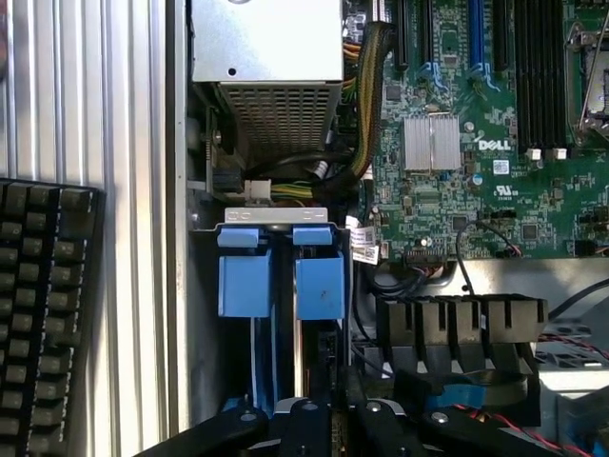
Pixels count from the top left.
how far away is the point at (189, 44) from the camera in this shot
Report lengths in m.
0.154 meters
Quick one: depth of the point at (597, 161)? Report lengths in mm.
302 millimeters
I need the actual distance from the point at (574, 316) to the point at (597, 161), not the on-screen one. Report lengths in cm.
12.9 centimeters
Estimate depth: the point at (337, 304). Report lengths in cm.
15.9 centimeters
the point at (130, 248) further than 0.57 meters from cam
no
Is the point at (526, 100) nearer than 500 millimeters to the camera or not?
yes
